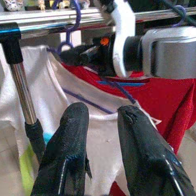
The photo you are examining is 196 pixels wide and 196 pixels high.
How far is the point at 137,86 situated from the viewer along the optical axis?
1.440 ft

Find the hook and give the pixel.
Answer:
[78, 17]

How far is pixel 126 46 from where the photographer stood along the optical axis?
217mm

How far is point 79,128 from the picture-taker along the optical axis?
7.0 cm

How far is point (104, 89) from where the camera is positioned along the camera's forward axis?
44.4cm

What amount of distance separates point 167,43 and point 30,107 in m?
0.255

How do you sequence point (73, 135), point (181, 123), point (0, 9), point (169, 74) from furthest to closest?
point (0, 9) > point (181, 123) > point (169, 74) > point (73, 135)

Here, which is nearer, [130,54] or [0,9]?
[130,54]

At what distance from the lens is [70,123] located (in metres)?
0.073

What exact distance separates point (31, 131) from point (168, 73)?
277 millimetres

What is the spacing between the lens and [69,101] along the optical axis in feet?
1.479

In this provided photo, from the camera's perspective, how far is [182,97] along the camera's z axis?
1.459 feet

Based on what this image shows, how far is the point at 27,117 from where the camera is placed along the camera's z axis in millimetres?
323

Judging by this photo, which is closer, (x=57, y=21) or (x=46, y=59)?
(x=57, y=21)

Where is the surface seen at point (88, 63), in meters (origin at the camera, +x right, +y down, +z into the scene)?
(-0.013, -0.048, 0.231)

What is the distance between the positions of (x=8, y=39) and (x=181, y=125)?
0.457 meters

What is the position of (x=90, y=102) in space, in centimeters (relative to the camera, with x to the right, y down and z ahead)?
(-2.1, 1.2, 45.8)

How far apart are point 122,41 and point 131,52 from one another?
0.062ft
